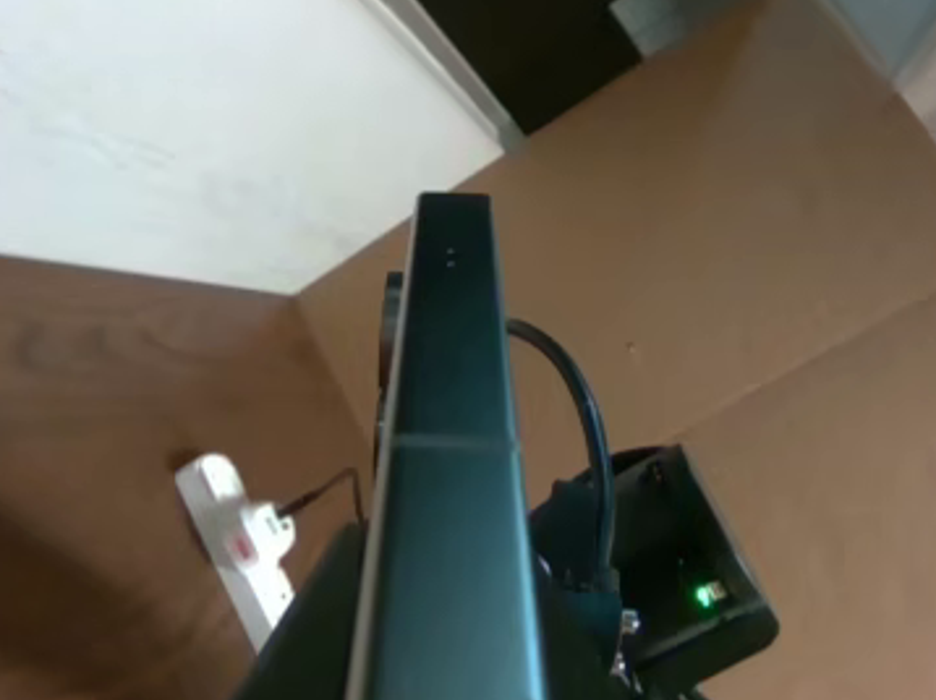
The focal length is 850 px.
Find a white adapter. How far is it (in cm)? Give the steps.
Position in the image: (249, 534)
Edge pixels: (213, 561), (291, 522)
Span in pixels = sqrt((291 - 213)^2 + (561 - 522)^2) = 87 px
Physical span ≈ 6.9 cm
Depth = focal length * physical span / span in pixels = 850 * 6.9 / 87 = 67.4 cm
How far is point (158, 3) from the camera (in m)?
0.517
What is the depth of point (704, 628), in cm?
26.3
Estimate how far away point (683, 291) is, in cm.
98.9
